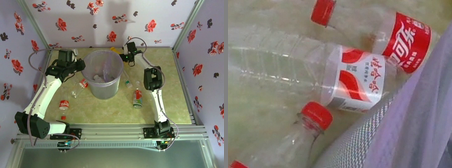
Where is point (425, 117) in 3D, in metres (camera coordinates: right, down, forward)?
(0.022, 0.009, 0.084)

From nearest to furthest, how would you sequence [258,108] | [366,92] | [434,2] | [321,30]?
[366,92], [258,108], [321,30], [434,2]

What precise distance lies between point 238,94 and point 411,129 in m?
0.29

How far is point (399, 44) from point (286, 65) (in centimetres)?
12.4

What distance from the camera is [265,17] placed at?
1.249 ft

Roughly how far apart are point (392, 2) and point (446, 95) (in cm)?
36.7

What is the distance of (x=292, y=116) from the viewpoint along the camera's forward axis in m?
0.36

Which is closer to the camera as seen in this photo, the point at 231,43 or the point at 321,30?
the point at 231,43

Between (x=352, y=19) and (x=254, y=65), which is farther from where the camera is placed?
(x=352, y=19)

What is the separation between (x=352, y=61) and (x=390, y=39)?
0.189 ft

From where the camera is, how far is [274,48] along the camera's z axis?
1.212 feet

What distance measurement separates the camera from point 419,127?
83 millimetres

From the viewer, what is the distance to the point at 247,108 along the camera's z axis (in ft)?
1.14

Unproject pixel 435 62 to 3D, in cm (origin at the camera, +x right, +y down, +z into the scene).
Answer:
(2.7, -0.6, 9.2)

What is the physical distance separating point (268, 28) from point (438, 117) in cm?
31.7

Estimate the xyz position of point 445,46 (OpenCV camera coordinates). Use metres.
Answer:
(0.031, -0.011, 0.094)

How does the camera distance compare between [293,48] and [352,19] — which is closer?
[293,48]

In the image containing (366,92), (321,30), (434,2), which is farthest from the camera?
(434,2)

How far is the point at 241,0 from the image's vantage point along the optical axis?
378 mm

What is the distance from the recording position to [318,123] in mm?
332

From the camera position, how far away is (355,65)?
32.3cm

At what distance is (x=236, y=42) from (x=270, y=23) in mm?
42

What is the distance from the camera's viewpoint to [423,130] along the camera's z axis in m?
0.08
